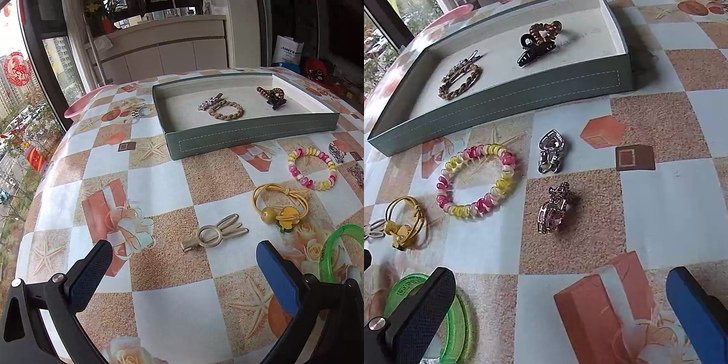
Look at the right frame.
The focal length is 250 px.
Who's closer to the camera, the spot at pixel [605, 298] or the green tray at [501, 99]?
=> The spot at pixel [605, 298].
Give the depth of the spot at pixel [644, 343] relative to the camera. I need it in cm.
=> 10.1 centimetres.
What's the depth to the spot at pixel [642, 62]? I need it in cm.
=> 20.3 centimetres.
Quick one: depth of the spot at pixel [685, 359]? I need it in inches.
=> 3.5 inches.
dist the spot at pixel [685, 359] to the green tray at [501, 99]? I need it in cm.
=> 22.2 centimetres.
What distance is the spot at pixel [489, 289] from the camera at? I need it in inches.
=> 5.7 inches.
